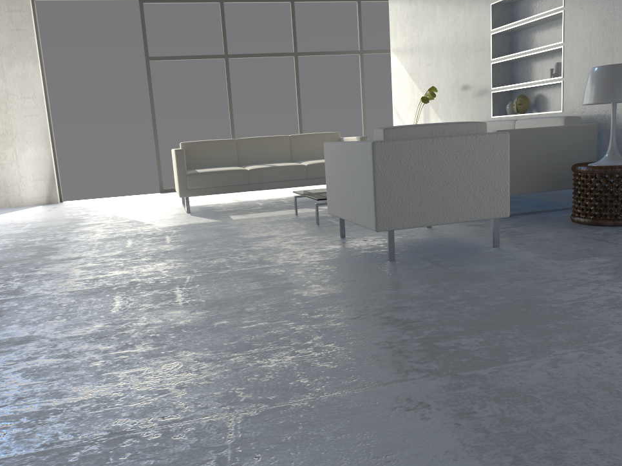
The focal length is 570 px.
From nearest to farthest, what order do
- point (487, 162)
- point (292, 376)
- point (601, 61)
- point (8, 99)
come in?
point (292, 376) → point (487, 162) → point (601, 61) → point (8, 99)

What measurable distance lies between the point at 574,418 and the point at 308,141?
5081 millimetres

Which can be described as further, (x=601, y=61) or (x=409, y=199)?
(x=601, y=61)

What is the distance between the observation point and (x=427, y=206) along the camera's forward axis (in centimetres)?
284

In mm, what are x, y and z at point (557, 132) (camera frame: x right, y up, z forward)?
(1675, 679, 3898)

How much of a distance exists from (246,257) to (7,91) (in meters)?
5.27

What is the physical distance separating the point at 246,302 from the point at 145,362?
24.5 inches

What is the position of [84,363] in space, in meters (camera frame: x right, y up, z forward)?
(-0.70, -0.40, 1.75)

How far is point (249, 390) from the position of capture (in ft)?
4.88

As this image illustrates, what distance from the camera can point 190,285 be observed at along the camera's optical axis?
2618mm

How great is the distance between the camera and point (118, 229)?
4554mm

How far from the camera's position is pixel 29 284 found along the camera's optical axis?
284 centimetres

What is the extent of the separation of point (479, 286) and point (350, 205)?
999 mm

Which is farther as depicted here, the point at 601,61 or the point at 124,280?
the point at 601,61

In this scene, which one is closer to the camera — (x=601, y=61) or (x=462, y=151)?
(x=462, y=151)

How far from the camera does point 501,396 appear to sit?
1.37 meters

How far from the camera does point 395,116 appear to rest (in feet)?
23.7

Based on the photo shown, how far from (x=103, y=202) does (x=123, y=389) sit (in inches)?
228

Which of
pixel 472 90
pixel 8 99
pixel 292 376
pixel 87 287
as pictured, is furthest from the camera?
pixel 8 99

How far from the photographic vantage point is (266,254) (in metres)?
3.20

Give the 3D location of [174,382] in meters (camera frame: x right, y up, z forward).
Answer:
(-0.38, -0.41, 1.57)

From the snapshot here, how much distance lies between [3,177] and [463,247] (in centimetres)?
607

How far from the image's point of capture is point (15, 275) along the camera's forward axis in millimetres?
3069
